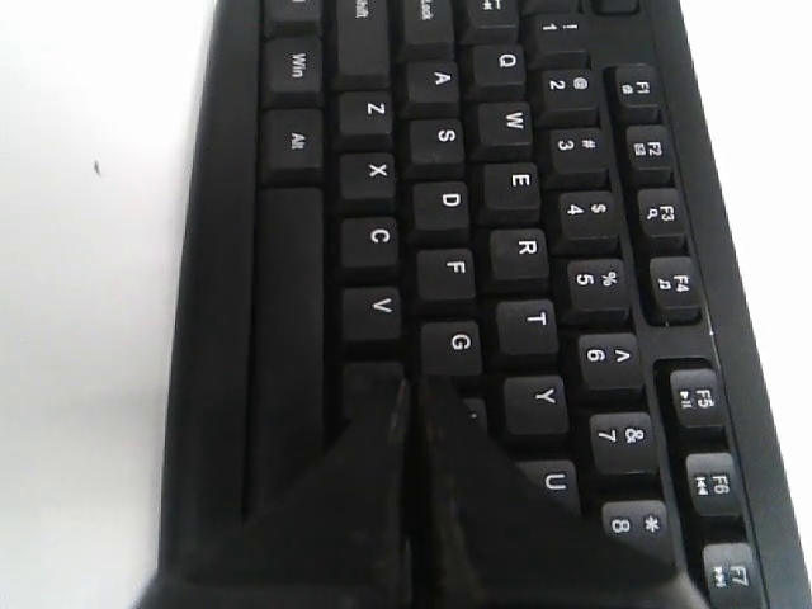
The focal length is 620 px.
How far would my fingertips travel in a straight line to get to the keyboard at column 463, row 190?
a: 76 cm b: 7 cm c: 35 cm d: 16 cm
b: 7 cm
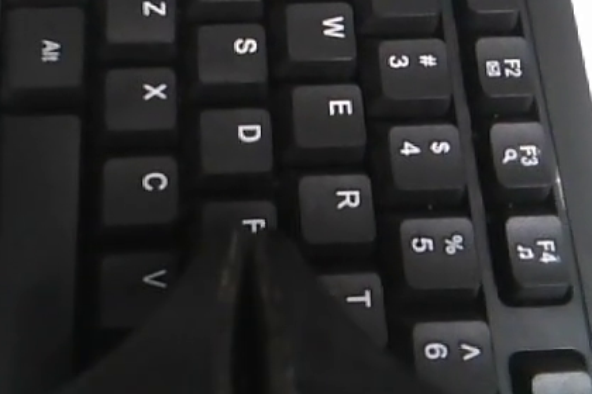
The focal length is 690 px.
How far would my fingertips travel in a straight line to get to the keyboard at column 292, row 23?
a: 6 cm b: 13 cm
a: 6 cm
